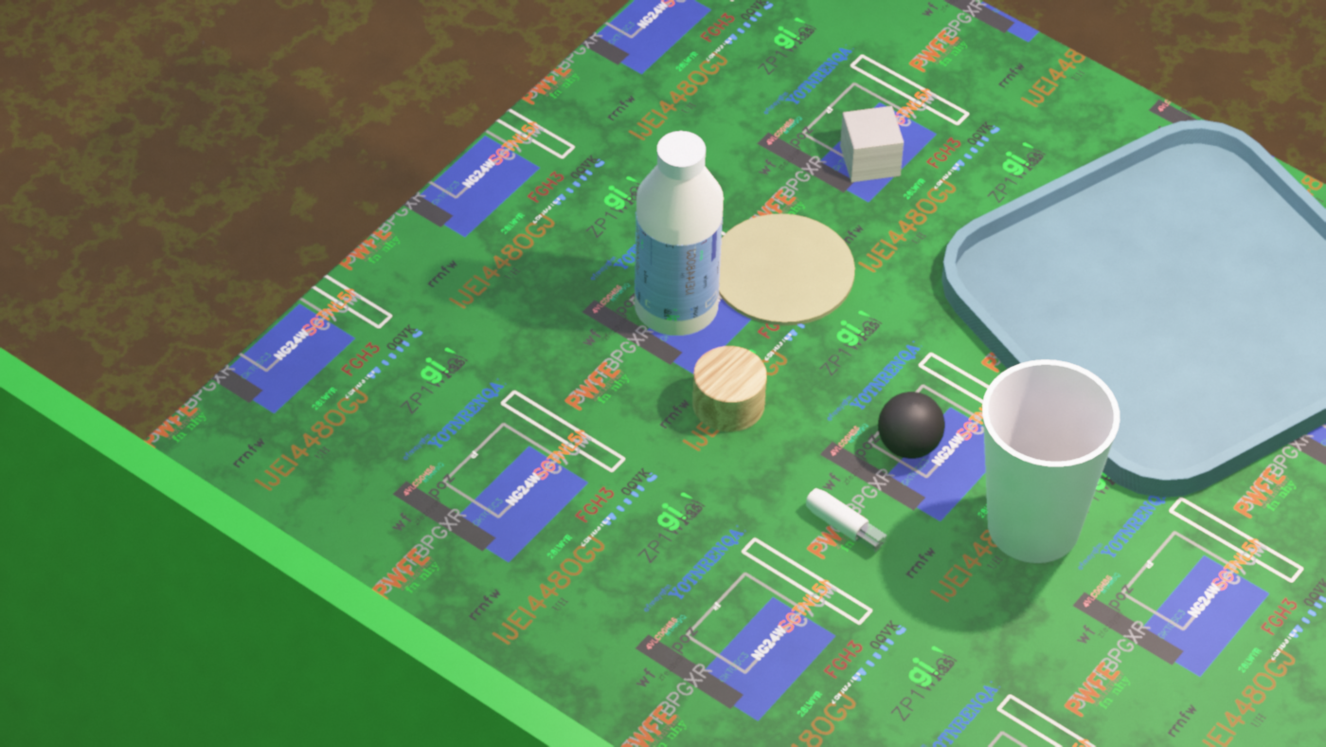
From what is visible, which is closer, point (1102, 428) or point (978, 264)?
point (1102, 428)

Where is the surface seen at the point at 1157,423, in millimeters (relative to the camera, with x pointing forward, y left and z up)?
(2486, -318, -32)

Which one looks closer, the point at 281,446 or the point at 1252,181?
the point at 281,446

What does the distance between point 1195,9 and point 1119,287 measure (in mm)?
1430

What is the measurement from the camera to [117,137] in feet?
12.44

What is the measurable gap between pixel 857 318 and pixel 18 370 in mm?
649

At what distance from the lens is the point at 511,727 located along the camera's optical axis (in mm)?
1967

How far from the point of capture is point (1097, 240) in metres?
2.59

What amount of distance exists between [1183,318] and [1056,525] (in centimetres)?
23.1

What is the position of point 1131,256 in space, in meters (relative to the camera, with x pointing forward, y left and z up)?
(2.577, -0.312, 0.078)

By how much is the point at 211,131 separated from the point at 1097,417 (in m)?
1.61

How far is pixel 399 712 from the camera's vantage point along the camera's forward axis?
2.04 meters

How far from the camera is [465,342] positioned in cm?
252.2

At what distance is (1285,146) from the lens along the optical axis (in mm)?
3813

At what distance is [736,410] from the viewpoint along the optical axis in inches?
96.93

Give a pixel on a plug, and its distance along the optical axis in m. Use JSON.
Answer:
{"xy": [845, 519], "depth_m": 2.417}

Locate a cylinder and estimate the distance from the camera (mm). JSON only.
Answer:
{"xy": [729, 389], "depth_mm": 2461}

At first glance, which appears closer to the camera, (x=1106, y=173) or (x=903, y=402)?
(x=903, y=402)

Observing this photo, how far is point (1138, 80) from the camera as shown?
386.7 centimetres
